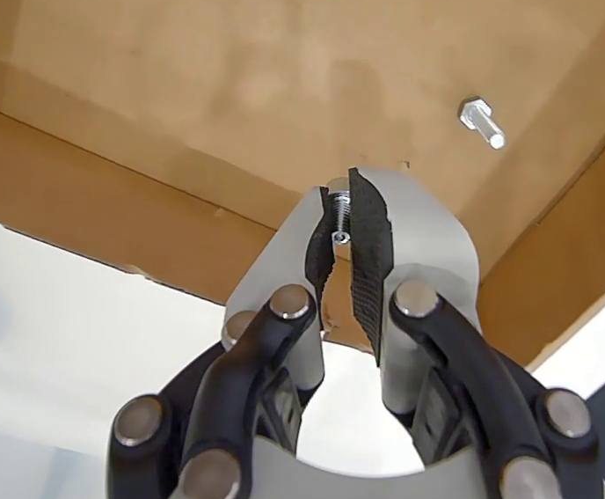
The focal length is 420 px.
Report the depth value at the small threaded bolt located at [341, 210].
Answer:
about 0.126 meters
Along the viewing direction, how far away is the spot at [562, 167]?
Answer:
about 0.200 meters
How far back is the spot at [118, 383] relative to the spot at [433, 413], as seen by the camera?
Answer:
about 0.250 meters
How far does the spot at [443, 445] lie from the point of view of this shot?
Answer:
about 0.080 meters
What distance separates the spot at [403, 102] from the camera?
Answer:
about 0.189 meters
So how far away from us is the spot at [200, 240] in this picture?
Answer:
about 0.205 meters
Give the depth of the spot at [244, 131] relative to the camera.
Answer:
about 0.205 meters
